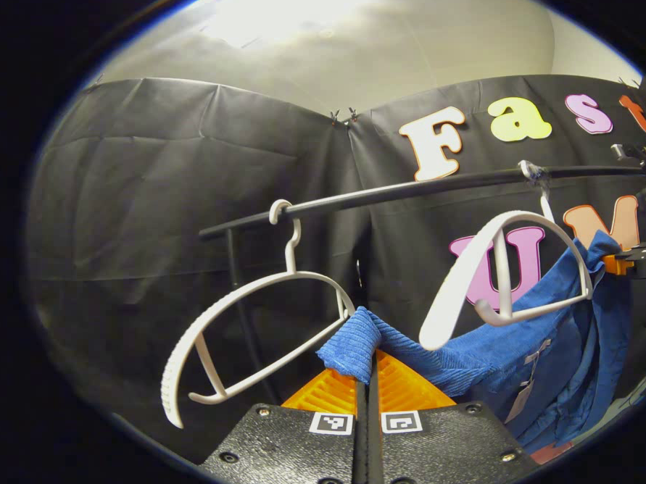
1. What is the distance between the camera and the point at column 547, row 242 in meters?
0.407 meters
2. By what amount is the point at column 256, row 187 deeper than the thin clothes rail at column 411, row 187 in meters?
0.390 meters
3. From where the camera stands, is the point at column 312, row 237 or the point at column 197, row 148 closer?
The point at column 197, row 148
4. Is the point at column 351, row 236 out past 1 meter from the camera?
No
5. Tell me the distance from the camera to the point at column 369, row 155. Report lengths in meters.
0.894 meters
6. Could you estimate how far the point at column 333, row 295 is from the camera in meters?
0.709 meters
